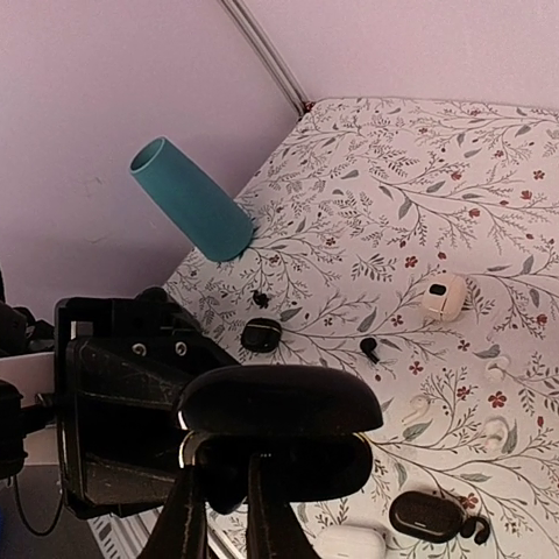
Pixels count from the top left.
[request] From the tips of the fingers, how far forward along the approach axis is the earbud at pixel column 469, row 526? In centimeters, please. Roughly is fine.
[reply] Close to 6 cm.
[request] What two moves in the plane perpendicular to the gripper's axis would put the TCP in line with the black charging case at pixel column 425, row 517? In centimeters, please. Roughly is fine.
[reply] You'd move 17 cm to the right and 20 cm down.
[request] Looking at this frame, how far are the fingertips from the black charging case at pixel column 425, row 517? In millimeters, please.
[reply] It's 279 mm.
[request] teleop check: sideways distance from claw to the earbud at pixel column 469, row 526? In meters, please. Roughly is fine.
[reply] 0.20 m to the right, more or less.
